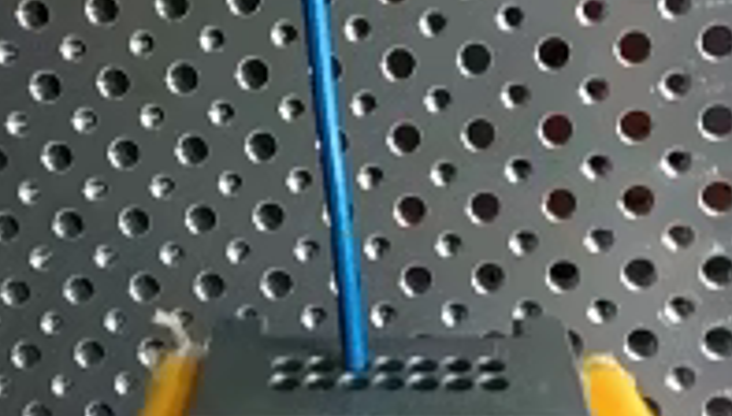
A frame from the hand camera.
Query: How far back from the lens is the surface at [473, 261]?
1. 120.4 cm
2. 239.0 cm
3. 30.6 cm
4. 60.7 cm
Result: 3.
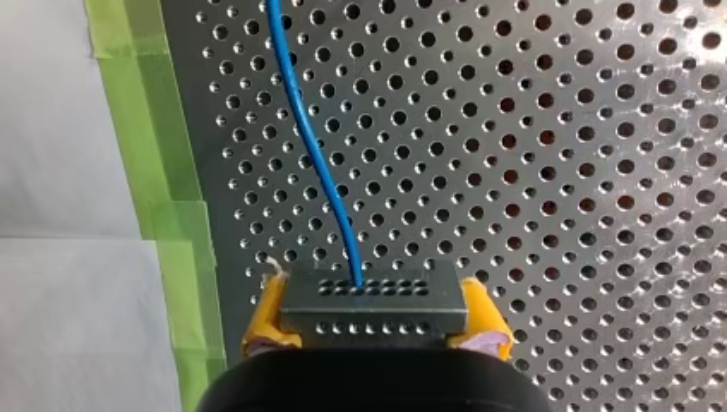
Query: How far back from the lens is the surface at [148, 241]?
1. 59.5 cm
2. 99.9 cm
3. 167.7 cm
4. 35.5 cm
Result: 4.
